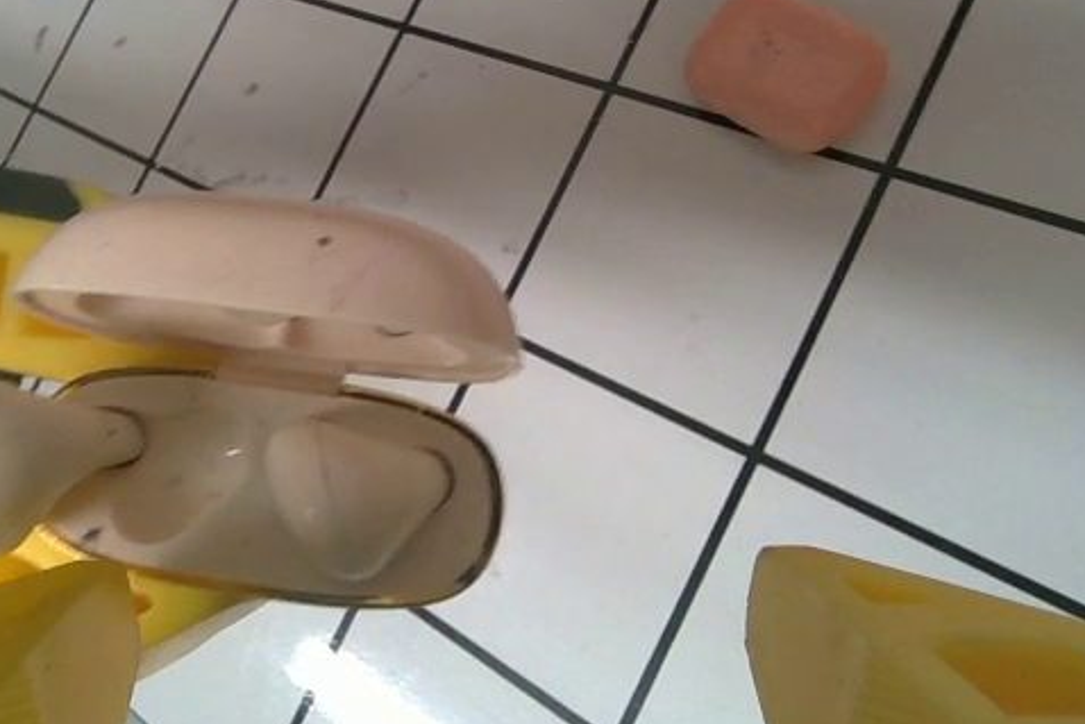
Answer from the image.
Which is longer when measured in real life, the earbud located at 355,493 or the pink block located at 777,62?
the pink block

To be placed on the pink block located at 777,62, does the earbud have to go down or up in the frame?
up

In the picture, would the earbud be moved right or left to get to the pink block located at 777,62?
right

